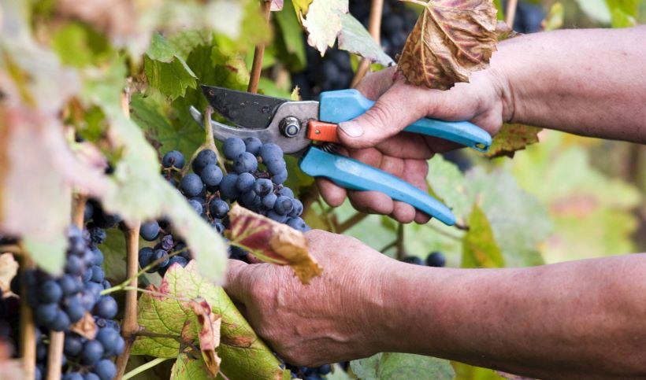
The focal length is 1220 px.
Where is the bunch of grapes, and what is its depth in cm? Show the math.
Position in the image: (220, 193)
Endpoints: (139, 251), (284, 161)
Span in the image = √((284 − 139)² + (251 − 161)²) = 171 px
Actual span ≈ 10.8 cm
Distance from the camera = focal length × actual span / span in the image = 1220 × 10.8 / 171 = 77.1 cm
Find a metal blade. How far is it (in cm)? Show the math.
Position in the image: (272, 128)
Endpoints: (198, 123), (317, 116)
Span in the image = √((317 − 198)² + (123 − 116)²) = 119 px
Actual span ≈ 8.4 cm
Distance from the camera = focal length × actual span / span in the image = 1220 × 8.4 / 119 = 86.1 cm
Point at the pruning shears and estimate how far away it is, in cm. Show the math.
Position in the image: (322, 130)
Endpoints: (192, 108), (483, 151)
Span in the image = √((483 − 192)² + (151 − 108)²) = 294 px
Actual span ≈ 20.7 cm
Distance from the camera = focal length × actual span / span in the image = 1220 × 20.7 / 294 = 85.9 cm
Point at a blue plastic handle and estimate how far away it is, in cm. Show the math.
Position in the image: (427, 127)
Endpoints: (320, 100), (490, 141)
Span in the image = √((490 − 320)² + (141 − 100)²) = 175 px
Actual span ≈ 12.8 cm
Distance from the camera = focal length × actual span / span in the image = 1220 × 12.8 / 175 = 89.2 cm
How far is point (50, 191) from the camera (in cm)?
54.3
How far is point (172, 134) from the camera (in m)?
0.898
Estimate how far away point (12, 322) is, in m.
0.652
